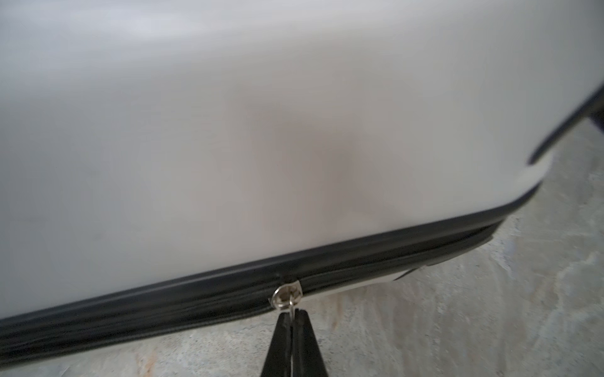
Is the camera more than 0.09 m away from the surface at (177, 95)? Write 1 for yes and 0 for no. 0
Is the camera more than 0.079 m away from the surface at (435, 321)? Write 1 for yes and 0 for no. 1
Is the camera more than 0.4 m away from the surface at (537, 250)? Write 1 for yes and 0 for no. 0
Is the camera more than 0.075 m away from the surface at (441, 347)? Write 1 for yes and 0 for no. 1
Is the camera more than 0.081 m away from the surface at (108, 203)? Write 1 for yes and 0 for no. 0
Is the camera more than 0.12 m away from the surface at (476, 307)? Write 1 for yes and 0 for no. 1
